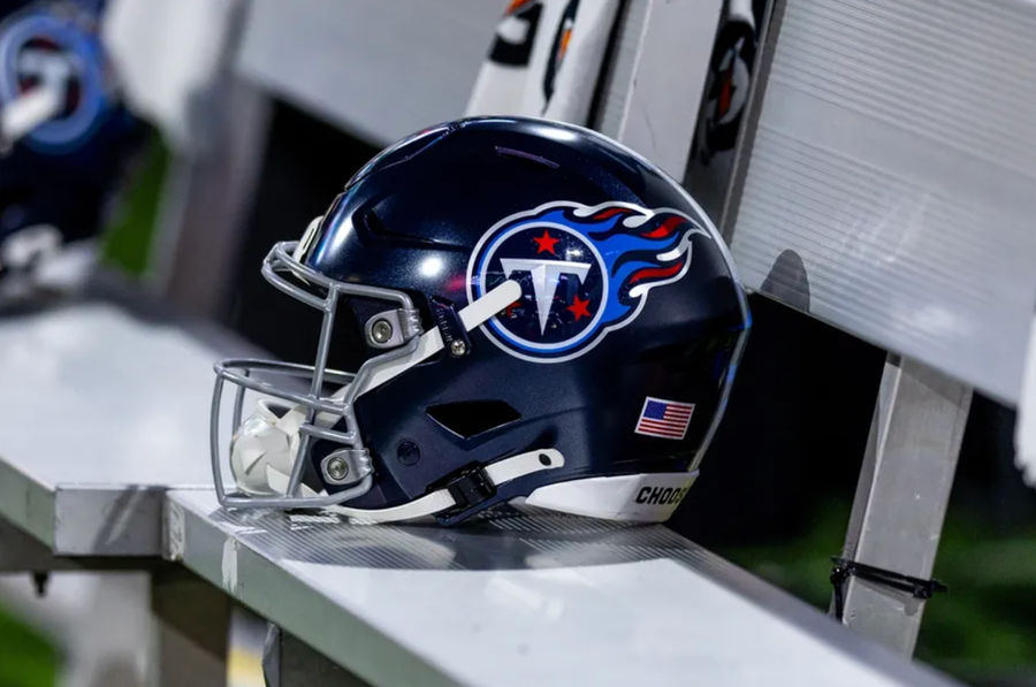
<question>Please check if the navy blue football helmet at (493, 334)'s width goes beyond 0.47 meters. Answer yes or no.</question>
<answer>no</answer>
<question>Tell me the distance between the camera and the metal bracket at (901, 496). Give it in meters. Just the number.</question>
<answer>1.62</answer>
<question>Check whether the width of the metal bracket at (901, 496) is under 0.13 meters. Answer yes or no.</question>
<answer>yes</answer>
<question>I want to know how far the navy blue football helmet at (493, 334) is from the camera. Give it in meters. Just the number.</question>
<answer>1.51</answer>
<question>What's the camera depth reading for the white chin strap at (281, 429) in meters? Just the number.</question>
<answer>1.59</answer>
